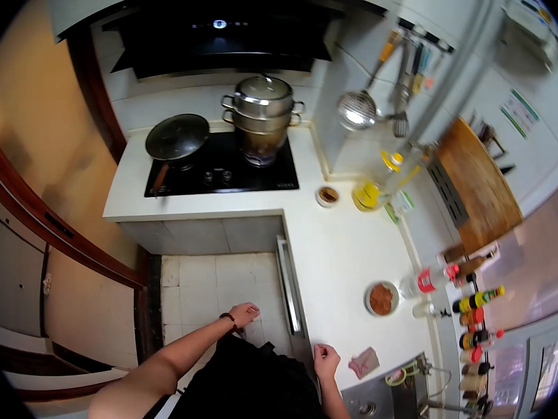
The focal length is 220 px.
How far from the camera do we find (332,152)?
3.356ft

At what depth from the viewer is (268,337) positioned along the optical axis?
4.293 feet

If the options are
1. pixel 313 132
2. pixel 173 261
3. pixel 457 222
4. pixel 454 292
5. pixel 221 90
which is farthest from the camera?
pixel 173 261

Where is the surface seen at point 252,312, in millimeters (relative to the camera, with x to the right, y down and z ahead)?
(-83, 322, 614)

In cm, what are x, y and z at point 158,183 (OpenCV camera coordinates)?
(-47.5, -10.0, 74.2)

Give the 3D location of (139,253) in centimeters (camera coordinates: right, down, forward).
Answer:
(-99.5, 32.2, 127.6)

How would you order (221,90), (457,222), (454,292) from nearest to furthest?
(457,222) → (454,292) → (221,90)

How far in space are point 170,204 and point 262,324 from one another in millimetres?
1024

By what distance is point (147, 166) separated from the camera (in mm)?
964

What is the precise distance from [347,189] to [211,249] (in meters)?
0.96

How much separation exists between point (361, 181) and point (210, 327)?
2.969ft

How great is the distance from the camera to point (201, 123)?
3.023ft

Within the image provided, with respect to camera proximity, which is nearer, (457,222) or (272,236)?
(457,222)

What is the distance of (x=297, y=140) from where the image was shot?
3.802ft

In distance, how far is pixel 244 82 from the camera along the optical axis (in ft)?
2.50

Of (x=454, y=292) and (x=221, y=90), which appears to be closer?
(x=454, y=292)

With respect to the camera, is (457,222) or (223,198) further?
(223,198)

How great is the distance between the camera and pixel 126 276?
116.5cm

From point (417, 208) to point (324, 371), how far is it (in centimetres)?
78.7

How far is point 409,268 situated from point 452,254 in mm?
224

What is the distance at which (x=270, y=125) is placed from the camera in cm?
84.7

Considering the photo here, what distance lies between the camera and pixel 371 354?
0.65 metres

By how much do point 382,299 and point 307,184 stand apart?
629mm
